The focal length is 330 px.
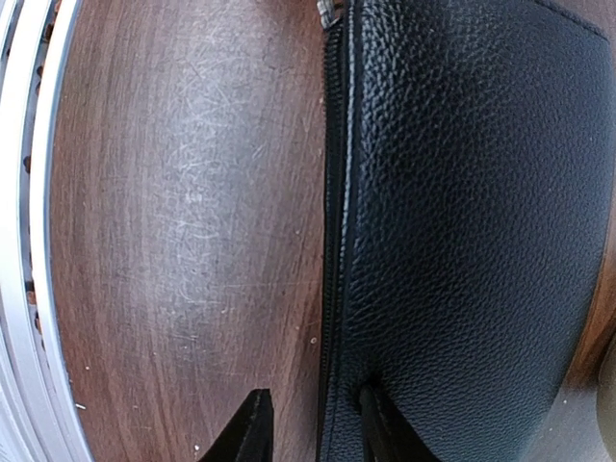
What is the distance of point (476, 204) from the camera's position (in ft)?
0.298

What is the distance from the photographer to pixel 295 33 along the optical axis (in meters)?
0.098

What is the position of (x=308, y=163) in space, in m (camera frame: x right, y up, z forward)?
(-0.001, 0.022, 0.106)

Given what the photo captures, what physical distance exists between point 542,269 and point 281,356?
0.344 feet

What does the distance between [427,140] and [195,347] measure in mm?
112

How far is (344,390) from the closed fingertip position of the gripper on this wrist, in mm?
13

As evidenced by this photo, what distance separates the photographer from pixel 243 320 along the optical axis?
117 mm

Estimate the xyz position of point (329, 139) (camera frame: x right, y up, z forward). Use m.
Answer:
(0.005, 0.027, 0.097)

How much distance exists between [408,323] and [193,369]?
0.087 m

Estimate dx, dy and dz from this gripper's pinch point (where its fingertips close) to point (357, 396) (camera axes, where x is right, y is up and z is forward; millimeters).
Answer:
(14, -3, 10)

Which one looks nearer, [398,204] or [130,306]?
[398,204]

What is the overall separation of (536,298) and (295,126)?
0.357ft

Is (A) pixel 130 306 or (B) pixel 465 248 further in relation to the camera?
(A) pixel 130 306

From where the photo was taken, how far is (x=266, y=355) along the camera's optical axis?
0.392ft

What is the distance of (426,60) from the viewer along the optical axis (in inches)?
3.13

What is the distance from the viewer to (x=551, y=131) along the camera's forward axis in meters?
0.089

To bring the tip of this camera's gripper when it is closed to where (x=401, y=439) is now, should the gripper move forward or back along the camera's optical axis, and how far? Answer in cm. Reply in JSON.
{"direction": "back", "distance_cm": 3.0}

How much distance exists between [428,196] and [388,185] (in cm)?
1.3

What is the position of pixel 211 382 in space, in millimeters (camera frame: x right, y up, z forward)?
(-42, -64, 122)

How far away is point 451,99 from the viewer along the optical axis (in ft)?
0.274

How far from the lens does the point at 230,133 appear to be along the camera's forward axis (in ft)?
0.341

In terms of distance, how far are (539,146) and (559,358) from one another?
0.337ft

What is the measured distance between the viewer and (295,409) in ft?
0.410

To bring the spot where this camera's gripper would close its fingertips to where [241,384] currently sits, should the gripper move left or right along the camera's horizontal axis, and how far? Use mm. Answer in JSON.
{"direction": "left", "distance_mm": 31}
